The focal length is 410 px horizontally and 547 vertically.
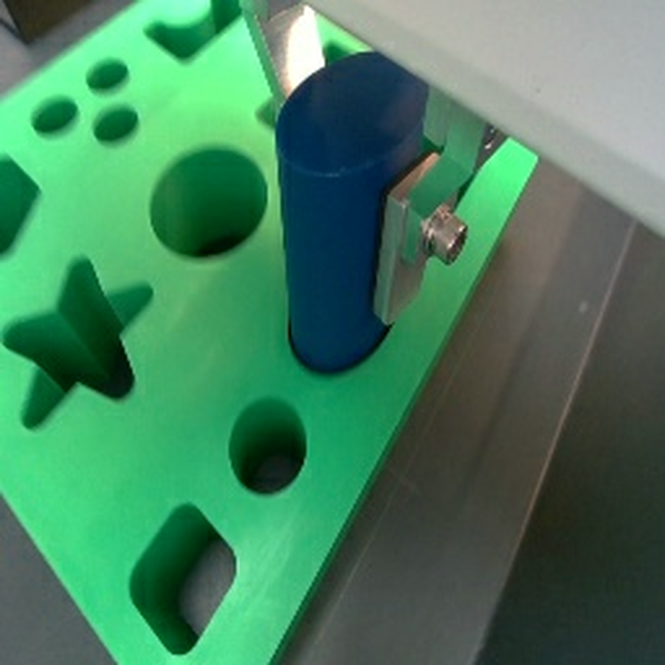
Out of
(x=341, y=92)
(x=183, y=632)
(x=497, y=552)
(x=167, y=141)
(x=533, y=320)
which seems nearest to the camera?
(x=341, y=92)

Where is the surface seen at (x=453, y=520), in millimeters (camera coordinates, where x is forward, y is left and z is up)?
(180, -57, -62)

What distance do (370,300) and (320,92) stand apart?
0.05 metres

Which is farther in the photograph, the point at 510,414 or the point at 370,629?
the point at 510,414

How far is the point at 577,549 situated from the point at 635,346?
0.08 metres

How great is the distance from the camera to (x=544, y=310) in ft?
0.73

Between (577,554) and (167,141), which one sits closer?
(577,554)

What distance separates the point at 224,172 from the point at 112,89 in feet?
0.27

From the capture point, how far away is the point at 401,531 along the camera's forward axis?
0.18m

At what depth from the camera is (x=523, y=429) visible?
19.7cm

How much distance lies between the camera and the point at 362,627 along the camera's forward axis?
0.16 m

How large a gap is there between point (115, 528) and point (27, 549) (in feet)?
0.25

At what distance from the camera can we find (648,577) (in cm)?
12.1

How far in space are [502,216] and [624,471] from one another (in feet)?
0.30

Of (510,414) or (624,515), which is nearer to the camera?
(624,515)

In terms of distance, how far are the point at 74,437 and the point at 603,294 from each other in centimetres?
26.5

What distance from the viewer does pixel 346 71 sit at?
12.7 centimetres

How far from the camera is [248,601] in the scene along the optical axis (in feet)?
0.40

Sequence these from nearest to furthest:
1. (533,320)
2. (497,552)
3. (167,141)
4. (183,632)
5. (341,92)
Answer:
(341,92) → (183,632) → (497,552) → (167,141) → (533,320)

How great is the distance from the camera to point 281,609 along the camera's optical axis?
12.2 centimetres

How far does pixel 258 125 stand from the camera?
0.20 m

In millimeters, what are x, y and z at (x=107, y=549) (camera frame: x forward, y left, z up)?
(127, 68, -50)

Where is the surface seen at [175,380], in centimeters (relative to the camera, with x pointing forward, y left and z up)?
(14.9, 5.5, -1.2)
